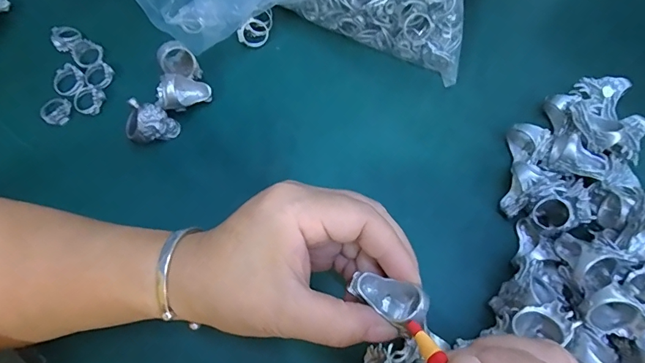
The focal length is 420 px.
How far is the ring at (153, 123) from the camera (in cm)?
30.1
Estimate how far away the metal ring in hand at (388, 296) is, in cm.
20.0
